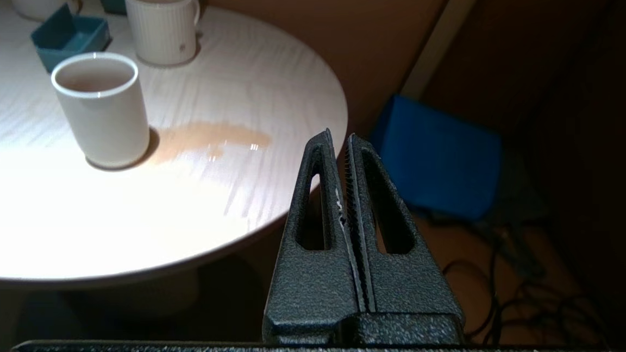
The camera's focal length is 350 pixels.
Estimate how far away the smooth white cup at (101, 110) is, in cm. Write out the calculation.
Real size ≈ 11.9 cm
Edges: (90, 53), (112, 167)
Size in pixels = √((112 - 90)² + (167 - 53)²) = 116 px
Depth = focal length × real size / size in pixels = 350 × 11.9 / 116 = 35.9 cm
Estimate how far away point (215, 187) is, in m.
0.385
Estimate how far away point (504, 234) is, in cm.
78.4
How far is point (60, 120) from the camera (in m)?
0.422
